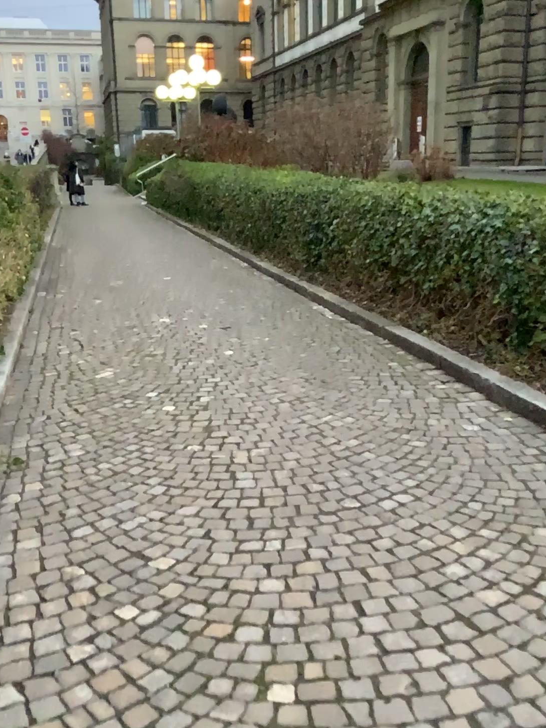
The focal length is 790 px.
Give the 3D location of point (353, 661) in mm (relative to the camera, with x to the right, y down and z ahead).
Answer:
(241, 895, 2359)

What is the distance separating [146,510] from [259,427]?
3.60 feet

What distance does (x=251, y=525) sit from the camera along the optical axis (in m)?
3.30

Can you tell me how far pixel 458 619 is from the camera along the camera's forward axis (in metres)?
2.56

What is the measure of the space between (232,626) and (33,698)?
0.64 m

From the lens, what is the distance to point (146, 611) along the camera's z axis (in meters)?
2.67

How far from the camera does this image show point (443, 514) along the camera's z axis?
10.9 feet

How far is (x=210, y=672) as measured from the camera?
2.33 meters

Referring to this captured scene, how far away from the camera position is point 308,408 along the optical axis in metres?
4.69

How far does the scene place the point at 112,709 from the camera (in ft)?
7.16

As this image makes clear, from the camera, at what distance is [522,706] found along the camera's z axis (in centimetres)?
213

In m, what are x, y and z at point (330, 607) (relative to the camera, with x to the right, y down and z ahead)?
(0.19, 0.83, 2.65)

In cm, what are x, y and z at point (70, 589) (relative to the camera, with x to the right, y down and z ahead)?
(-72, 81, 284)

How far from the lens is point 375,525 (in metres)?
3.26
